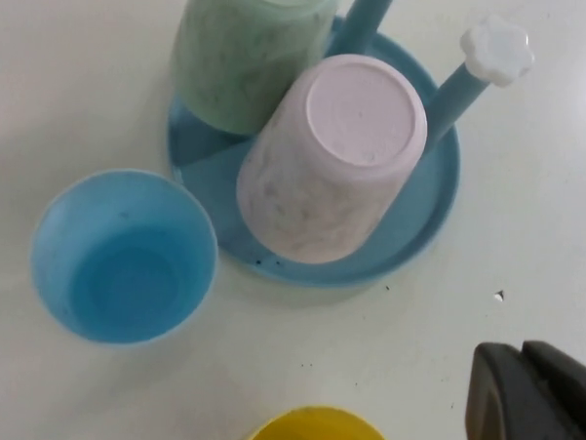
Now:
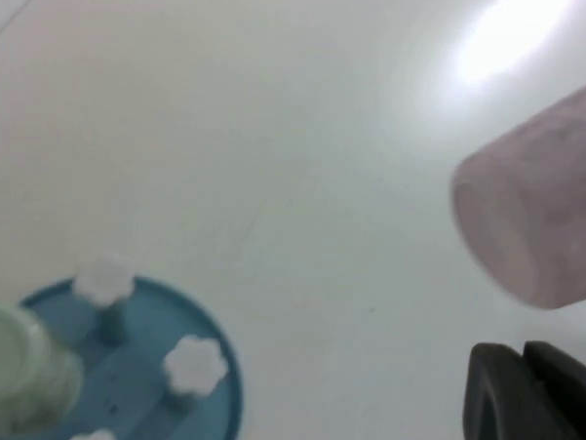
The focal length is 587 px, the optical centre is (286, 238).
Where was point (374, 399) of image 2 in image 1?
[577, 258]
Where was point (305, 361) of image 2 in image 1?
[508, 192]
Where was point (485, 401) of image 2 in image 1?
on the gripper
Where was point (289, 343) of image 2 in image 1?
[494, 168]
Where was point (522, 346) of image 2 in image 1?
on the gripper
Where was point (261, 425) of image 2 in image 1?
[444, 238]
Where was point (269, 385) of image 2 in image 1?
[462, 202]
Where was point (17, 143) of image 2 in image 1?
out of view
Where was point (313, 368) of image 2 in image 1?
[515, 202]
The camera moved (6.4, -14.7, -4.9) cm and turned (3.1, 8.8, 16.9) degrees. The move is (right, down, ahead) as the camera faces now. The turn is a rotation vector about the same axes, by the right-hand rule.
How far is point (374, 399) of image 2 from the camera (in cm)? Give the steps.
Same point in image 1: (577, 258)
Lens distortion: small
With the camera's turn undone = (577, 258) rotated by (-3.1, -8.8, -16.9) degrees = (471, 220)
Parallax in y = 220 - 399 = -179 px
Pixels from centre = 220 - 238 = -18 px
Depth = (focal length * move down - pixels from centre * move ahead) / parallax = (587 * (-14.7) - (-18) * (-4.9)) / (-179) = (-8628.9 - 88.2) / (-179) = -8717.1 / (-179) = 48.7 cm
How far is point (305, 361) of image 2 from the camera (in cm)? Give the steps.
Same point in image 1: (508, 192)
Lens distortion: small
With the camera's turn undone = (508, 192) rotated by (-3.1, -8.8, -16.9) degrees = (393, 178)
Parallax in y = 178 - 361 = -183 px
Pixels from centre = 178 - 238 = -60 px
Depth = (focal length * move down - pixels from centre * move ahead) / parallax = (587 * (-14.7) - (-60) * (-4.9)) / (-183) = (-8628.9 - 294) / (-183) = -8922.9 / (-183) = 48.8 cm
